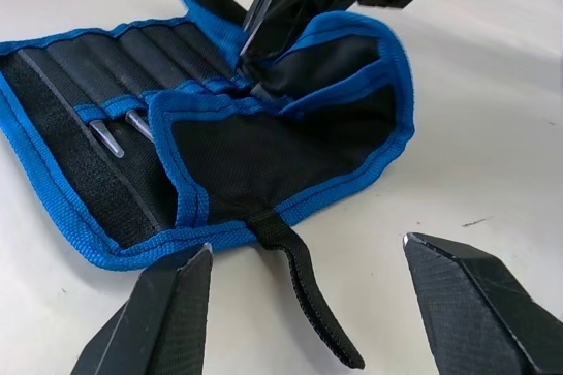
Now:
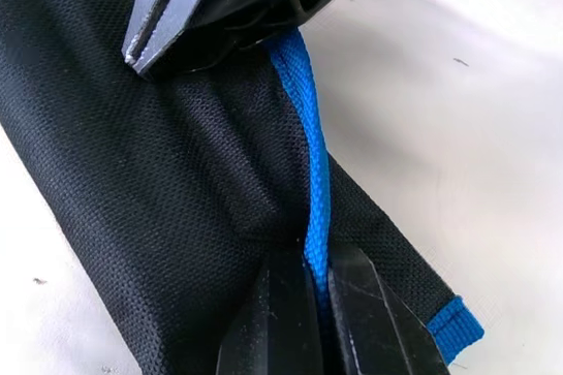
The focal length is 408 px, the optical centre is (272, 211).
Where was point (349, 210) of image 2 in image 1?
[334, 120]
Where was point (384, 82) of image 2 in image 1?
hidden
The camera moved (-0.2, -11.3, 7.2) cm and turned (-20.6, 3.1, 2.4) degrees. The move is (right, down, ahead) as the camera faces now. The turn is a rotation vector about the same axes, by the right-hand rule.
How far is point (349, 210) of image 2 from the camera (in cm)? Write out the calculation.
Match in image 1: (334, 120)
Lens distortion: small
Corrected for the turn = (334, 120) rotated by (20.6, -3.1, -2.4) degrees = (312, -57)
Parallax in y = -57 - 210 = -267 px
Pixels from centre = -57 - 211 = -268 px
Depth = (focal length * move down - pixels from centre * move ahead) / parallax = (408 * (-11.3) - (-268) * 7.2) / (-267) = (-4610.4 - (-1929.6)) / (-267) = -2680.8 / (-267) = 10.0 cm
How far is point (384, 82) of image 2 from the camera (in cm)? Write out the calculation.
Match in image 1: hidden, so can't triangulate
Depth by eye ~ 13.2 cm
